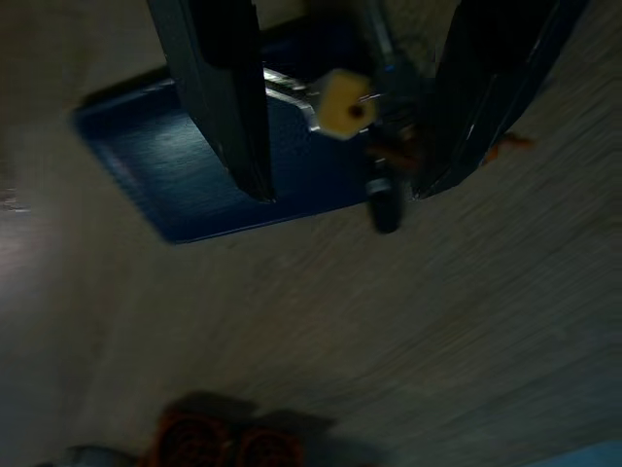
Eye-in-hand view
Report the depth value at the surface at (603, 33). 12.3cm.
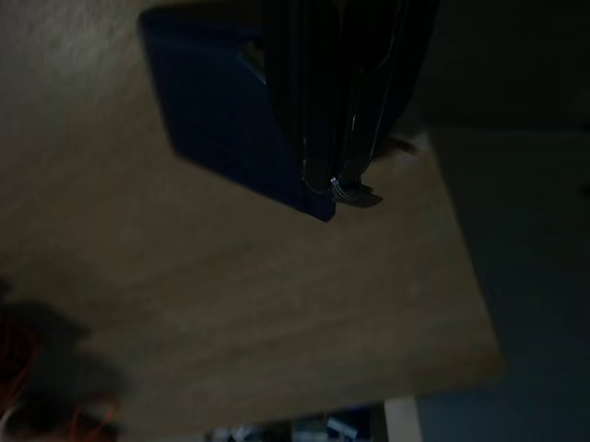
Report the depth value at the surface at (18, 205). 25.0cm.
